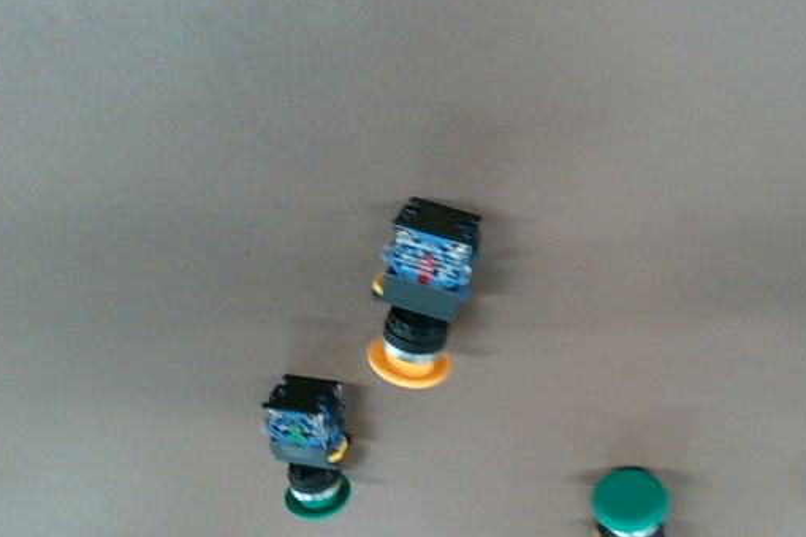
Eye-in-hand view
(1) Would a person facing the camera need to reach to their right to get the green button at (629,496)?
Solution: No
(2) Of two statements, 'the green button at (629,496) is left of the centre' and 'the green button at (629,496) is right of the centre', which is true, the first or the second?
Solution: The second
